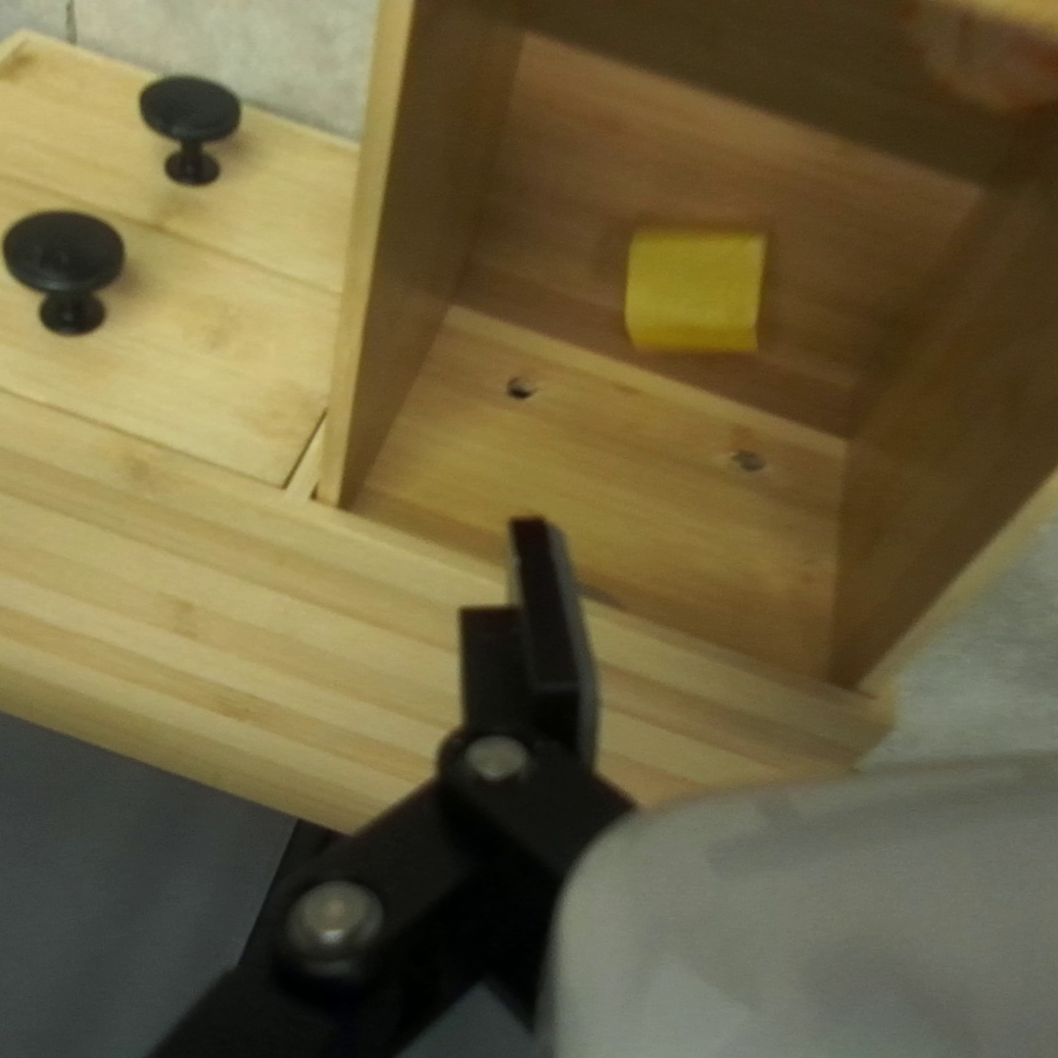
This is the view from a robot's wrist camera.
Operator: Would a ruler show the yellow block as wider than 0.86 inches? Return JSON.
Robot: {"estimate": true}
Operator: camera to the yellow block distance pls
In inches, please. A rough figure will do. Return JSON.
Robot: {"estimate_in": 13}
